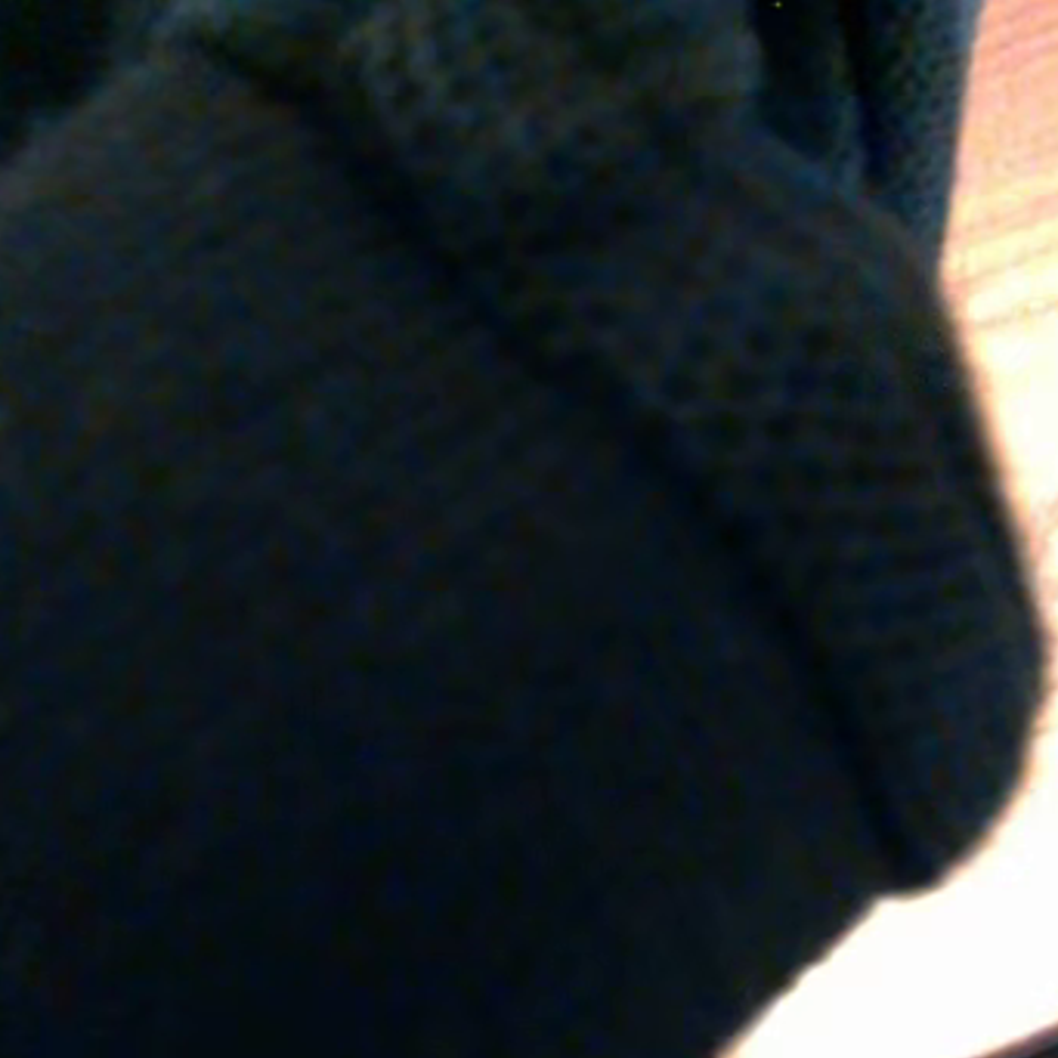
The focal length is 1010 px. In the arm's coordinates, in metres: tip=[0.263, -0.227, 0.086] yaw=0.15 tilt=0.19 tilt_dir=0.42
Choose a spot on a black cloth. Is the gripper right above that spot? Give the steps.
Black cloth: pixel (273, 663)
Spot straight below the gripper: (341, 533)
Error right in the picture ≈ -0.013 m
Error up in the picture ≈ 0.041 m, ignoring height (the point only appears below the landing spot because of the viewpoint)
Picture right, in the arm's axes = (cos(yaw), sin(yaw)) = (cos(0.15), sin(0.15)) = (0.989, 0.149)
Picture up, in the arm's axes = (-sin(yaw), cos(yaw)) = (-0.149, 0.989)
Move = error right * picture right + error up * picture up = -0.013 * (0.989, 0.149) + 0.041 * (-0.149, 0.989) = (-0.019, 0.039) m
Target = tip + move = (0.263, -0.227) + (-0.019, 0.039) = (0.244, -0.188) m
Distance to move = sqrt((-0.019)^2 + 0.039^2) = 0.043 m
Lined up (within 0.02 m)? 0.043 >= 0.02, so no
